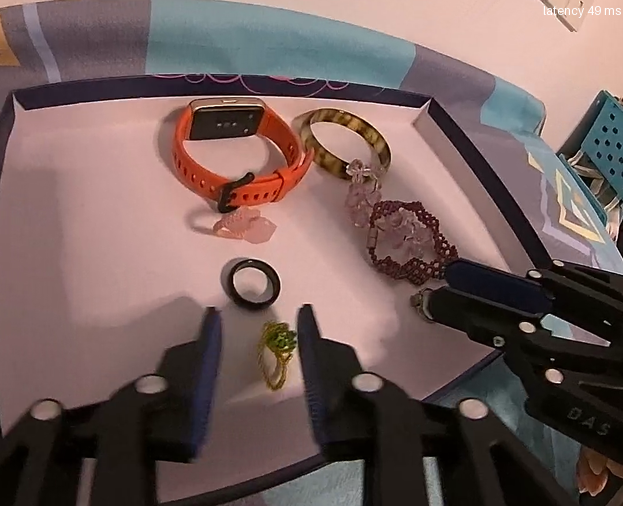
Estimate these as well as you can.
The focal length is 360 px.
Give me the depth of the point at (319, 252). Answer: approximately 17.0 centimeters
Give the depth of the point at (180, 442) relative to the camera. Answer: approximately 6.4 centimeters
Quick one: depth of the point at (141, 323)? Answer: approximately 12.0 centimeters
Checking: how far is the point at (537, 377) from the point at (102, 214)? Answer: approximately 18.8 centimeters
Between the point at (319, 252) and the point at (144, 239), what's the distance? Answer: approximately 8.1 centimeters
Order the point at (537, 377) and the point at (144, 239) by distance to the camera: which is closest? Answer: the point at (537, 377)
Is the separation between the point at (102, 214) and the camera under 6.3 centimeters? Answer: no
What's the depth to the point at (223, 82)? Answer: approximately 17.7 centimeters
